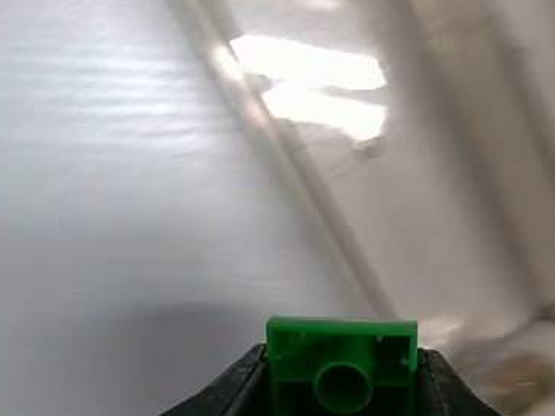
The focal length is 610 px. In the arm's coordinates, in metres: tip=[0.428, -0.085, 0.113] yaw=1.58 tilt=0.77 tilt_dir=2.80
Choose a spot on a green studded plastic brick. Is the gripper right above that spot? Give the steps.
Green studded plastic brick: at (340, 373)
Where the gripper would land: (346, 361)
Gap right in the image ≈ -0.006 m
Gap up in the image ≈ 0.003 m
Image right, in the arm's axes = (cos(yaw), sin(yaw)) = (cos(1.58), sin(1.58)) = (-0.009, 1.000)
Image up, in the arm's axes = (-sin(yaw), cos(yaw)) = (-1.000, -0.009)
Move = gap right × image right + gap up × image up = -0.006 × (-0.009, 1.000) + 0.003 × (-1.000, -0.009) = (-0.003, -0.006) m
Goal = tip + move = (0.428, -0.085) + (-0.003, -0.006) = (0.425, -0.091) m
Length of the move = √((-0.003)² + (-0.006)²) = 0.007 m
Lined up (within 0.02 m)? 0.007 < 0.02, so yes
